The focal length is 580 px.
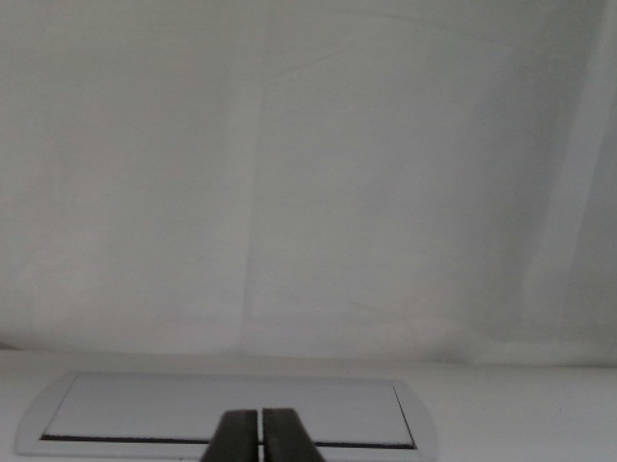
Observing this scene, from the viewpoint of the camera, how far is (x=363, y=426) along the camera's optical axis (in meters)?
0.465

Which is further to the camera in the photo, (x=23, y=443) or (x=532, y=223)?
(x=532, y=223)

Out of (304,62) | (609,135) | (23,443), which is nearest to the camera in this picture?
(23,443)

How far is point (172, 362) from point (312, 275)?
0.158m

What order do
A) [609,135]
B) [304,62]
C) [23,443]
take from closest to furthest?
[23,443] → [304,62] → [609,135]

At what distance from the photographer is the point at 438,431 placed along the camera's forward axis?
470 mm

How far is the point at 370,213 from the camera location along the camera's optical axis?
52.6 cm

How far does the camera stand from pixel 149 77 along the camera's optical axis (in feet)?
1.542

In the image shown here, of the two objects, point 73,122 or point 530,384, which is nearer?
point 73,122

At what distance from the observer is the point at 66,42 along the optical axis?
18.05 inches

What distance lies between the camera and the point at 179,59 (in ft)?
1.527

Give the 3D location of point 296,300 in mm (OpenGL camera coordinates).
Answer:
(-12, -67, -552)

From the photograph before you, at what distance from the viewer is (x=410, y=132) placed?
1.643ft

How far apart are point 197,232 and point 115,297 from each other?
105 mm

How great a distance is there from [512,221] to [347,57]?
0.703ft

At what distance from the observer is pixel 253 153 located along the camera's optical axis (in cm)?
49.7

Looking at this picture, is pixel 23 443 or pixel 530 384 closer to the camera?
pixel 23 443

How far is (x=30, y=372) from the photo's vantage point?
1.672 feet

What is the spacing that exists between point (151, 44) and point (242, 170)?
0.125 meters

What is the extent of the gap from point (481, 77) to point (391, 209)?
13.3cm

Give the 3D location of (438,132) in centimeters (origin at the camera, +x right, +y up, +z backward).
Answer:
(11.1, 8.4, -50.3)

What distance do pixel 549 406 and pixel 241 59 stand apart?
39.6cm

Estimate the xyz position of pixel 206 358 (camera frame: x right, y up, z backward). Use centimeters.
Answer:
(-9.9, -12.5, -56.2)
